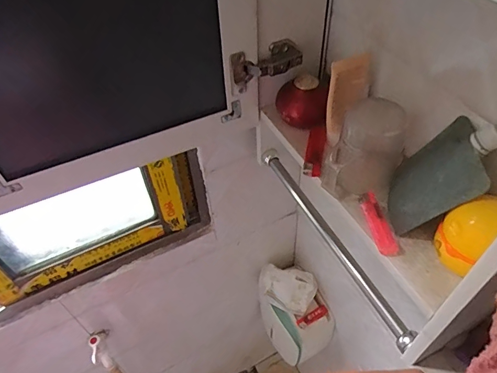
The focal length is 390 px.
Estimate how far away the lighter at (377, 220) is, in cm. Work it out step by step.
Opposite edges: (365, 194), (394, 256)
Actual span ≈ 7.7 cm
Span in the image = √((394 - 365)² + (256 - 194)²) = 68 px
Distance from the camera = focal length × actual span / span in the image = 390 × 7.7 / 68 = 44.2 cm
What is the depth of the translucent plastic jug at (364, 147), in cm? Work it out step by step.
Opposite edges: (387, 99), (339, 199)
Actual span ≈ 12.8 cm
Span in the image = √((387 - 339)² + (199 - 99)²) = 111 px
Distance from the camera = focal length × actual span / span in the image = 390 × 12.8 / 111 = 45.0 cm
